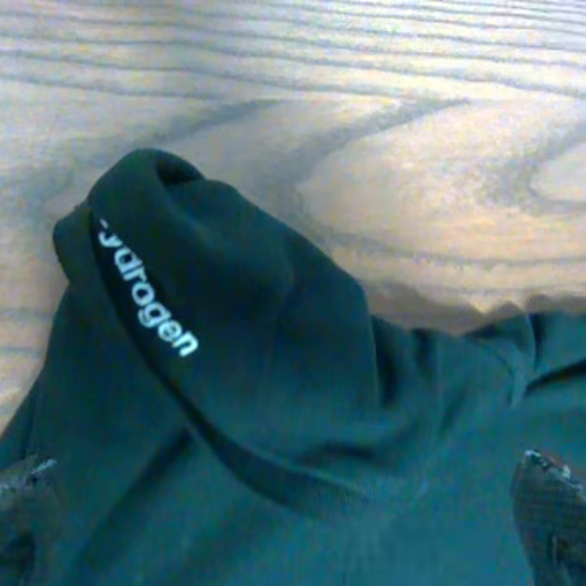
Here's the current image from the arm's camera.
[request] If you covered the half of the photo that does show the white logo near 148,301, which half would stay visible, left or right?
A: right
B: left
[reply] A
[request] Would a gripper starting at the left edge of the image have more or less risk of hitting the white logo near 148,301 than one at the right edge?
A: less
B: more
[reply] B
